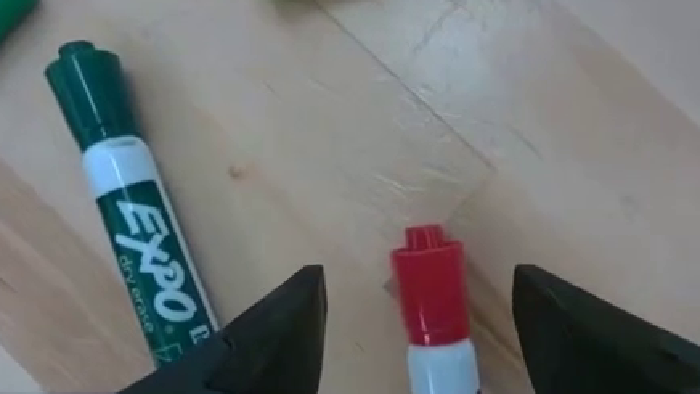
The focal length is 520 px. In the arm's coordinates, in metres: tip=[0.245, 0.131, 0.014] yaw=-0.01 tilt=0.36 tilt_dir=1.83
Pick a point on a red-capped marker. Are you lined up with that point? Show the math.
Red-capped marker: at (435, 343)
Spot straight below the gripper: (419, 269)
Error right in the picture ≈ 0.003 m
Error up in the picture ≈ -0.017 m
Picture right, in the arm's axes = (cos(yaw), sin(yaw)) = (cos(-0.01), sin(-0.01)) = (1.000, -0.010)
Picture up, in the arm's axes = (-sin(yaw), cos(yaw)) = (0.010, 1.000)
Move = error right × picture right + error up × picture up = 0.003 × (1.000, -0.010) + (-0.017) × (0.010, 1.000) = (0.003, -0.017) m
Goal = tip + move = (0.245, 0.131) + (0.003, -0.017) = (0.248, 0.114) m
Length of the move = √(0.003² + (-0.017)²) = 0.017 m
Lined up (within 0.02 m)? 0.017 < 0.02, so yes
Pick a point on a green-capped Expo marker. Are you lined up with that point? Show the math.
Green-capped Expo marker: at (130, 229)
Spot straight below the gripper: (419, 269)
Error right in the picture ≈ -0.072 m
Error up in the picture ≈ 0.009 m
Picture right, in the arm's axes = (cos(yaw), sin(yaw)) = (cos(-0.01), sin(-0.01)) = (1.000, -0.010)
Picture up, in the arm's axes = (-sin(yaw), cos(yaw)) = (0.010, 1.000)
Move = error right × picture right + error up × picture up = -0.072 × (1.000, -0.010) + 0.009 × (0.010, 1.000) = (-0.072, 0.010) m
Goal = tip + move = (0.245, 0.131) + (-0.072, 0.010) = (0.173, 0.141) m
Length of the move = √((-0.072)² + 0.010²) = 0.073 m
Lined up (within 0.02 m)? 0.073 ≥ 0.02, so no
